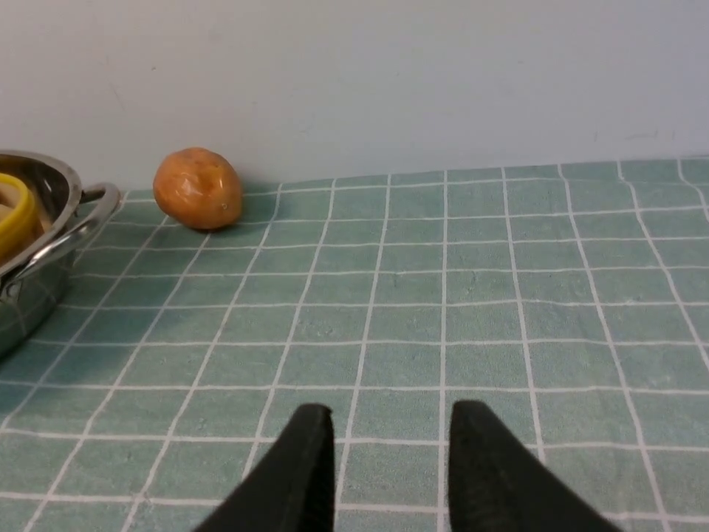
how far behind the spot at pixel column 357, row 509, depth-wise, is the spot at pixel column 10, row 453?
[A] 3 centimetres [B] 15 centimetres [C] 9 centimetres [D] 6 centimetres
D
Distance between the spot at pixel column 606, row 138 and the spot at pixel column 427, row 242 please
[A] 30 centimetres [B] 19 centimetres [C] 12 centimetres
B
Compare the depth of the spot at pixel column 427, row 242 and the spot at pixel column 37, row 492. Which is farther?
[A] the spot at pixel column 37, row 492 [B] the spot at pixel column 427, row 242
B
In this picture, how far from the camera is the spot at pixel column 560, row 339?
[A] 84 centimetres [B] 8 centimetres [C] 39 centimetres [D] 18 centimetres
C
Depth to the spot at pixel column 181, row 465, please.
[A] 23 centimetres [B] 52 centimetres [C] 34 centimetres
C
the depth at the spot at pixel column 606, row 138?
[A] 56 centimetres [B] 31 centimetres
A
